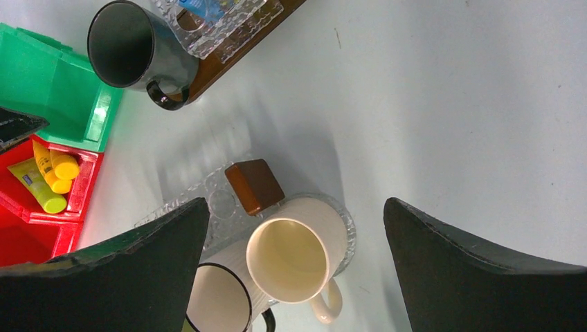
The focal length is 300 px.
the cream mug at <293, 259> lateral offset from jaws ... Left by 0.2 cm
axial distance tip to the cream mug at <293, 259> ... 6.9 cm
